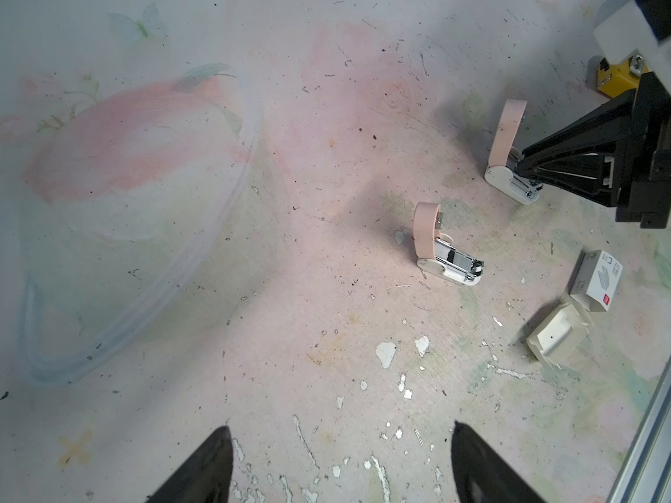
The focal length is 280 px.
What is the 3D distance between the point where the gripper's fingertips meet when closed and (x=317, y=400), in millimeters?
144

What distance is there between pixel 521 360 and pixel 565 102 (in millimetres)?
308

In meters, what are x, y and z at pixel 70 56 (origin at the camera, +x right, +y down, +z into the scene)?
(-0.215, -0.148, 0.247)

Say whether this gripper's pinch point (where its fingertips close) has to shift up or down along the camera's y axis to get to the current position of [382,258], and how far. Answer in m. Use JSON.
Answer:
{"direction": "up", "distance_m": 0.050}

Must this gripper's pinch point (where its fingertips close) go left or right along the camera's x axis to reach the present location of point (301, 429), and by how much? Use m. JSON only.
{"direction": "left", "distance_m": 0.028}

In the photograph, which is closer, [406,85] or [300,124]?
[300,124]

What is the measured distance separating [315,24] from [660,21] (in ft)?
0.87

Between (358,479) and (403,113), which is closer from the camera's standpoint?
(358,479)

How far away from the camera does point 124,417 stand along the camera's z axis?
194 mm

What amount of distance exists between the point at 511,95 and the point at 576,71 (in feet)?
0.38

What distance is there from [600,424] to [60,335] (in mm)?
478

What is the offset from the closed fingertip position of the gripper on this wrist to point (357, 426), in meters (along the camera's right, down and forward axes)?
(0.017, 0.078, 0.133)

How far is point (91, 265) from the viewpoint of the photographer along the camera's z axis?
0.696 feet

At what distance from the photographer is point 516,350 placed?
0.27 metres

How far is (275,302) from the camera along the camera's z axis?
0.23 metres

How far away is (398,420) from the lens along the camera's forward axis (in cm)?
23.1

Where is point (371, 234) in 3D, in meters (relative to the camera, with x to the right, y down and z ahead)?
(0.034, -0.013, 0.265)

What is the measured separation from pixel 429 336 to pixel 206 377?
0.19 m

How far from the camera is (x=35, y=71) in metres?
0.24

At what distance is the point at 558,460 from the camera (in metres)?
0.25

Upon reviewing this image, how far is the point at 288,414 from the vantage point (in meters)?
0.21

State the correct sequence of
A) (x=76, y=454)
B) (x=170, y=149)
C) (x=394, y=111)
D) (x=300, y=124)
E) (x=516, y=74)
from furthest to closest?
(x=516, y=74), (x=394, y=111), (x=300, y=124), (x=170, y=149), (x=76, y=454)

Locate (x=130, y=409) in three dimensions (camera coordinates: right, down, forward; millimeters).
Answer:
(-145, 104, 195)

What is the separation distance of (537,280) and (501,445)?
15.8cm

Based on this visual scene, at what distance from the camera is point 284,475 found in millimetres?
205

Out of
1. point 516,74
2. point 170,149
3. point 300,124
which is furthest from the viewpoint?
point 516,74

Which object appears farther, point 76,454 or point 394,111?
point 394,111
